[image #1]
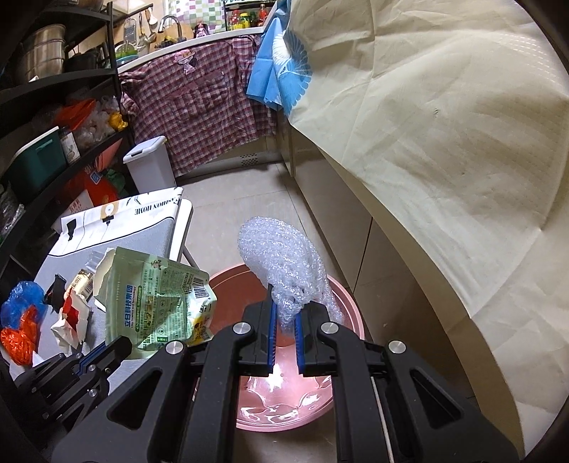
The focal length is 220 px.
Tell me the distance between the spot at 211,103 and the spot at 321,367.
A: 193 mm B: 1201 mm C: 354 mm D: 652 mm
B
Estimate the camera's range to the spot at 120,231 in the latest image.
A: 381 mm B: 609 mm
A
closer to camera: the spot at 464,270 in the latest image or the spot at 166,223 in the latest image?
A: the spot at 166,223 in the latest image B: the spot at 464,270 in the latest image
B
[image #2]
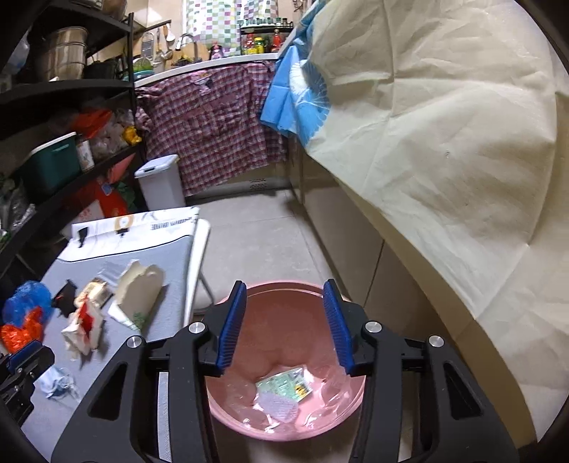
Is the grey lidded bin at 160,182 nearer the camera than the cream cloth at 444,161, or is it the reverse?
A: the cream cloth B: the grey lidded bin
A
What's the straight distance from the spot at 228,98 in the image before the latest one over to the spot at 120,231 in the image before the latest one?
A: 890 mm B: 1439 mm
A
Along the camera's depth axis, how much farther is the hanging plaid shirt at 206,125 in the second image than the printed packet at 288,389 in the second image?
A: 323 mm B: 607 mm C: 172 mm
B
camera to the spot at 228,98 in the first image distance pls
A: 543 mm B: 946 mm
B
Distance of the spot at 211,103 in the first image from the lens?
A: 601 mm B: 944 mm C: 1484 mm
B
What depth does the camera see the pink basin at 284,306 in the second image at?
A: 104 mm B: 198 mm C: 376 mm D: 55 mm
C
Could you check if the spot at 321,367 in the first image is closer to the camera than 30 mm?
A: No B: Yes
A
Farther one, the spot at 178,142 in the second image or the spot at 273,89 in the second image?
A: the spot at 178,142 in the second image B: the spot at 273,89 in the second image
A
